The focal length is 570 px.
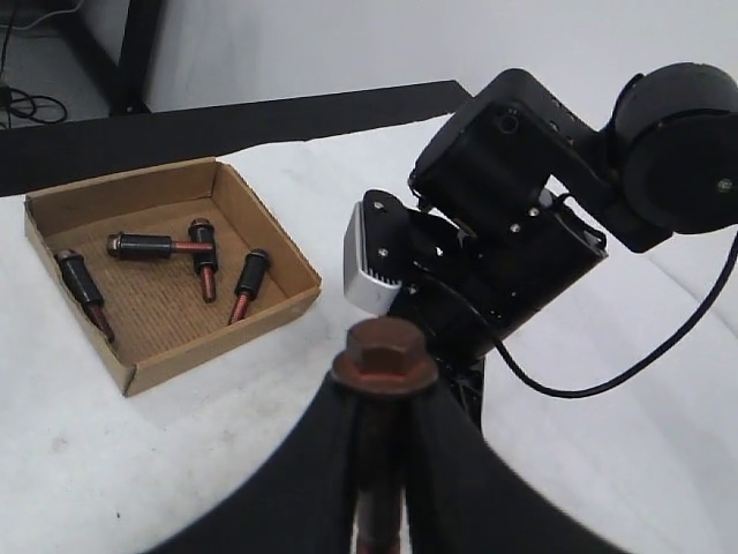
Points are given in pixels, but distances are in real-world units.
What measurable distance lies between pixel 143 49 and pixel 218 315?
3.921 feet

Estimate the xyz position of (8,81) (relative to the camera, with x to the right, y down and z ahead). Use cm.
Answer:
(-90.6, -42.8, 144.2)

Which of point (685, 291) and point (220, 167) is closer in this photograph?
point (220, 167)

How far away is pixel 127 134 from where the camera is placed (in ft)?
1.709

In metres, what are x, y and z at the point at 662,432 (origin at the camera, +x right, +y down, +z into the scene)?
(0.287, 0.177, 0.564)

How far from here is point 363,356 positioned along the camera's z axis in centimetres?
10.5

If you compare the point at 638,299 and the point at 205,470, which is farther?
the point at 638,299

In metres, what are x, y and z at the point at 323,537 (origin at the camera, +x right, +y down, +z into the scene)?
(-0.005, 0.031, 0.063)

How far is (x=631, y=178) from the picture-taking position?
0.256 m

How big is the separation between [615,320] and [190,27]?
111.0cm

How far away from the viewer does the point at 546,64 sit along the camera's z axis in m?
0.798

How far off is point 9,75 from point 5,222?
130.2 cm

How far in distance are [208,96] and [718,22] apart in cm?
104.1

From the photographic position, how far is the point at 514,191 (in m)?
0.279

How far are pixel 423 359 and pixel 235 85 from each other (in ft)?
4.099

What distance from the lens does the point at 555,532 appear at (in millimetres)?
64

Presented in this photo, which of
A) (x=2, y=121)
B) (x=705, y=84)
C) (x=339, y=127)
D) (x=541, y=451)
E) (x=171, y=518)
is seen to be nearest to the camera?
(x=705, y=84)

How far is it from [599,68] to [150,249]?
616 millimetres

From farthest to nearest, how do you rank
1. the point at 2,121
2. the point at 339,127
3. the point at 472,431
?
the point at 2,121, the point at 339,127, the point at 472,431

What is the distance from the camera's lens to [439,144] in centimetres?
29.6

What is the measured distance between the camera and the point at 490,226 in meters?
0.293

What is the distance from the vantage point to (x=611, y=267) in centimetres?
72.8
